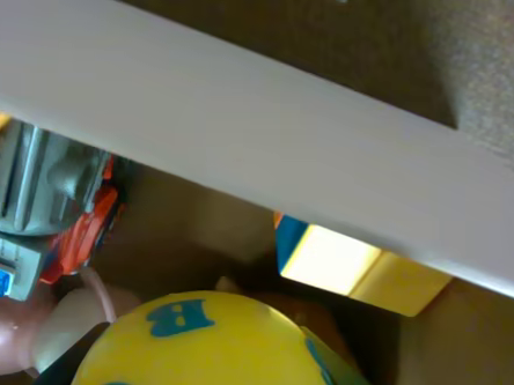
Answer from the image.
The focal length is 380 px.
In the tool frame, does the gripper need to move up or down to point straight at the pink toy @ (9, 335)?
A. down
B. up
A

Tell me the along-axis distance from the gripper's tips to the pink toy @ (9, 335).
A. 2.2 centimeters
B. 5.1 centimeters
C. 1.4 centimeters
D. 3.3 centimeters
B

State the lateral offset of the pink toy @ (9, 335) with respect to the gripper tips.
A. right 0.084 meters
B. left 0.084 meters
B

